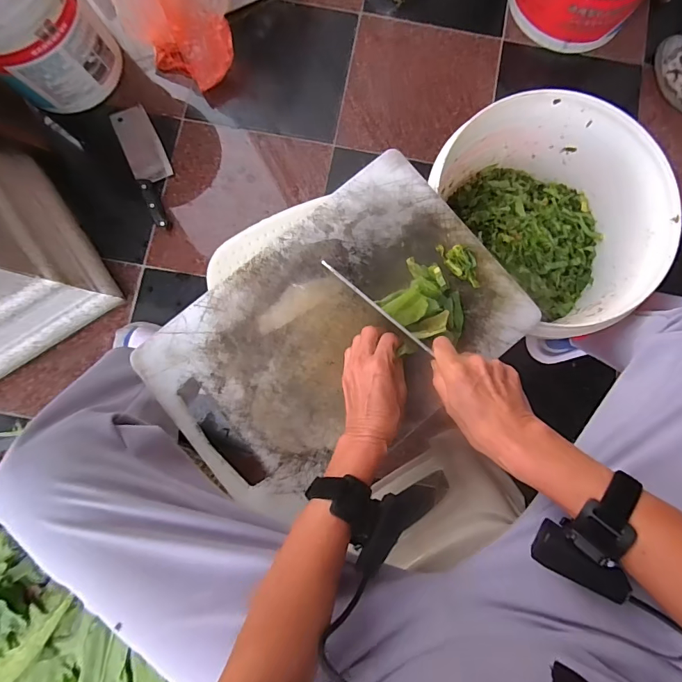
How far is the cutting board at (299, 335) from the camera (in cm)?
48.4
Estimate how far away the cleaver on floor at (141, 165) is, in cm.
82.2
